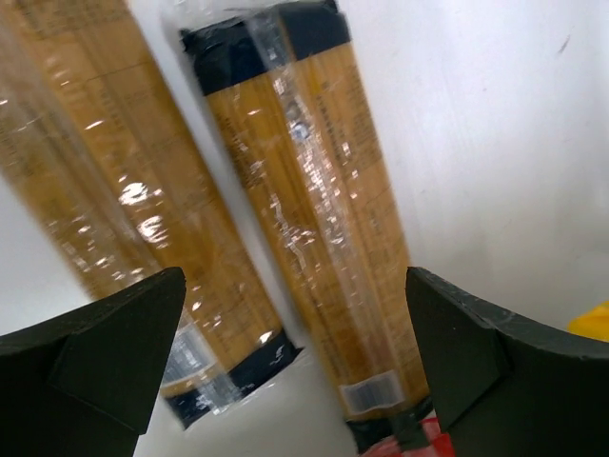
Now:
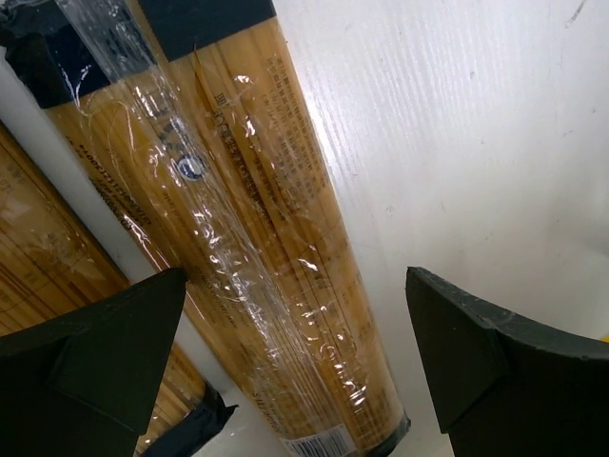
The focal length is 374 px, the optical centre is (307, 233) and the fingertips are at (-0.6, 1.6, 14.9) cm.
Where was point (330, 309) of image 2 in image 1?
[385, 254]
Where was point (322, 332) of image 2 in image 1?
[378, 277]
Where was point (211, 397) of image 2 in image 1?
[288, 333]
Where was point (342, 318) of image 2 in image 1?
[393, 265]
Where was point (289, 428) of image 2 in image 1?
[349, 373]
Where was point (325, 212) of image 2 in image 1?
[380, 177]
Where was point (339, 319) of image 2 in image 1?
[391, 265]
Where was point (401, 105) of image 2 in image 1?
[431, 110]
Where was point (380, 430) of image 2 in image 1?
[423, 383]
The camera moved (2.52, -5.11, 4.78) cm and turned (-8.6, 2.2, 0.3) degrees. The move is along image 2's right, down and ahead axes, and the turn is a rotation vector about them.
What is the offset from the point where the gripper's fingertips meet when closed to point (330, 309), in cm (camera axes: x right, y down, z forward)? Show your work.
Match in image 1: (385, 254)
Lens distortion: small
With the camera's turn undone = (385, 254) rotated by (8.6, -2.2, -0.3) degrees = (370, 197)
Parallax in y = 197 - 309 = -112 px
Pixels from centre = 197 - 233 = -36 px
Depth = (focal length · move down - pixels from centre · move ahead) / parallax = (374 · (-5.11) - (-36) · 4.78) / (-112) = (-1911.14 - (-172.08)) / (-112) = -1739.06 / (-112) = 15.5 cm
Right of the camera = (x - centre x) · depth / focal length = (330 - 307) · 15.5 / 374 = 1.0 cm
Down from the camera = (y - centre y) · depth / focal length = (309 - 233) · 15.5 / 374 = 3.1 cm
From the fingertips = (right, down, depth) - fingertips = (1.0, 3.1, 15.5) - (-0.6, 1.6, 14.9) = (1.6, 1.5, 0.6) cm
Between the fingers? maybe
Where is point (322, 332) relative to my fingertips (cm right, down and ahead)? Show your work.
Match in image 1: (378, 277)
Lens distortion: small
With the camera's turn undone = (378, 277) rotated by (8.6, -2.2, -0.3) degrees = (363, 220)
Parallax in y = 220 - 332 = -112 px
Pixels from centre = 220 - 233 = -13 px
Depth = (focal length · move down - pixels from centre · move ahead) / parallax = (374 · (-5.11) - (-13) · 4.78) / (-112) = (-1911.14 - (-62.14)) / (-112) = -1849 / (-112) = 16.5 cm
Right of the camera = (x - centre x) · depth / focal length = (322 - 307) · 16.5 / 374 = 0.7 cm
Down from the camera = (y - centre y) · depth / focal length = (332 - 233) · 16.5 / 374 = 4.4 cm
From the fingertips = (right, down, depth) - fingertips = (0.7, 4.4, 16.5) - (-0.6, 1.6, 14.9) = (1.3, 2.8, 1.6) cm
Between the fingers? no
